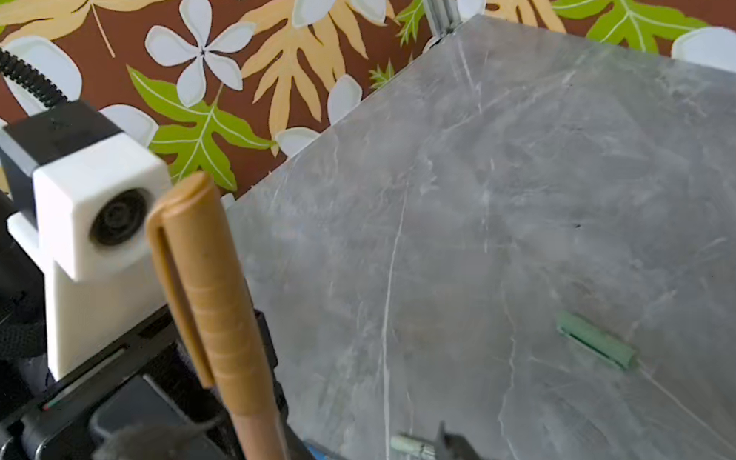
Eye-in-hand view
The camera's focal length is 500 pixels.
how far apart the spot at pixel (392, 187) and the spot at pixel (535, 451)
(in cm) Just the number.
30.8
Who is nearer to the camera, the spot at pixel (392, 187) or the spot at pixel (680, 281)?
spot at pixel (680, 281)
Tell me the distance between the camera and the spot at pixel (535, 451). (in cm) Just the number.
38.0
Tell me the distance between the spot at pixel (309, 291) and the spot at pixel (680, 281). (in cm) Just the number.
32.9
